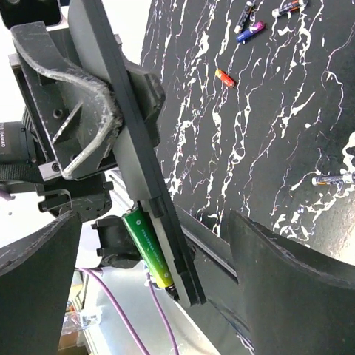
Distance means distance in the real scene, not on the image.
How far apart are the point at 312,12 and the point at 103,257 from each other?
44.5cm

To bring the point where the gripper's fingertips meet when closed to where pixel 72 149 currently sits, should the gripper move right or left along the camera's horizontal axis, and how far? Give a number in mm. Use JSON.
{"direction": "left", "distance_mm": 52}

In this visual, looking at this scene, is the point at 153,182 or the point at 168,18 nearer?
the point at 153,182

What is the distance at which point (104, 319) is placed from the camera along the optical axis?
0.82 m

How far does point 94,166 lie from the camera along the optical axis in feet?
0.55

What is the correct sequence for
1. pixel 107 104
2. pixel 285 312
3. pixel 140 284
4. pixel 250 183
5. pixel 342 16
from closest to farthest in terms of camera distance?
pixel 285 312
pixel 107 104
pixel 342 16
pixel 250 183
pixel 140 284

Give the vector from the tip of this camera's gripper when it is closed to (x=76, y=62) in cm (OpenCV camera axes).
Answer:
(-5.5, -9.7, 3.8)

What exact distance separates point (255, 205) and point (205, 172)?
11.6cm

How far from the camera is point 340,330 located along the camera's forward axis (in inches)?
2.47

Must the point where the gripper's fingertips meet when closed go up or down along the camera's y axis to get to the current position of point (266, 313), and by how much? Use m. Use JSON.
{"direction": "down", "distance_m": 0.025}

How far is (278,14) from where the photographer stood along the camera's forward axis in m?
0.39

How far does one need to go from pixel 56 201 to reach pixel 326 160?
0.979 feet

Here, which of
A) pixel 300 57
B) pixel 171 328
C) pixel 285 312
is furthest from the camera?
pixel 171 328

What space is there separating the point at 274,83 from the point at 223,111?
94 mm

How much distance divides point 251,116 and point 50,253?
0.37 metres

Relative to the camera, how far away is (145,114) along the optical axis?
0.12 m

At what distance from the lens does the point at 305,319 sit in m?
0.07

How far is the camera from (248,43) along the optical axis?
0.43 meters

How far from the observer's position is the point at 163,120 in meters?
0.61

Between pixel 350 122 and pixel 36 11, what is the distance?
1.020ft

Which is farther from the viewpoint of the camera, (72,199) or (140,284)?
(140,284)

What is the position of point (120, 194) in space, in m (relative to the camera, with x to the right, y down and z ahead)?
(-0.149, 0.044, 0.752)

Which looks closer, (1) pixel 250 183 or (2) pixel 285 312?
(2) pixel 285 312

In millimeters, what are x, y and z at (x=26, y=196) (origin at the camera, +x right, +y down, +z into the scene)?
(-161, 20, 296)

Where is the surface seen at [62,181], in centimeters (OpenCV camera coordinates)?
(-11.7, 0.4, 28.6)

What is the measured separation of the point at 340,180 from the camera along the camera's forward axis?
0.32 m

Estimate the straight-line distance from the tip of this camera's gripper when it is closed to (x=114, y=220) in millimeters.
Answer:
375
